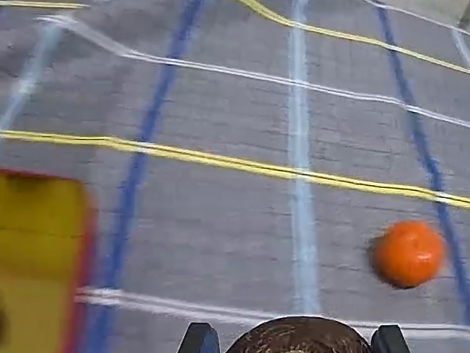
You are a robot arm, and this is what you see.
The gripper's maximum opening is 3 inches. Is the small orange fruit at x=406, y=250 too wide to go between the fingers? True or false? false
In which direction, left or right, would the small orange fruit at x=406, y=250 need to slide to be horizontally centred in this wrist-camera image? left
